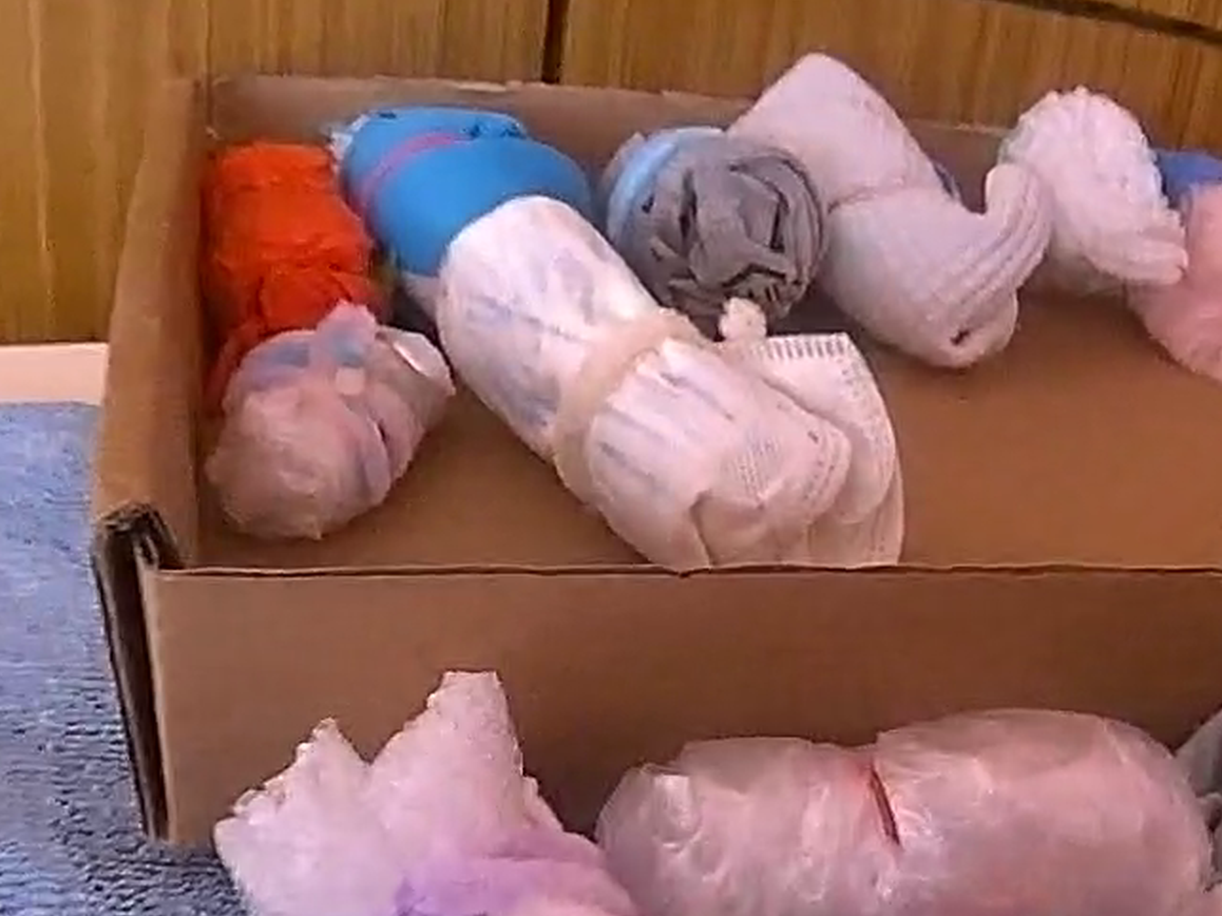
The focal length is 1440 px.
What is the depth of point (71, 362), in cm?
30.7
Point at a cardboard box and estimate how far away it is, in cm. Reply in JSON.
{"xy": [1177, 531], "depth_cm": 27.6}
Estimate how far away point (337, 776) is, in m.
0.147
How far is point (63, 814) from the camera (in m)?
0.195
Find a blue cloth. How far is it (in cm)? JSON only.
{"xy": [426, 171], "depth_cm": 29.3}
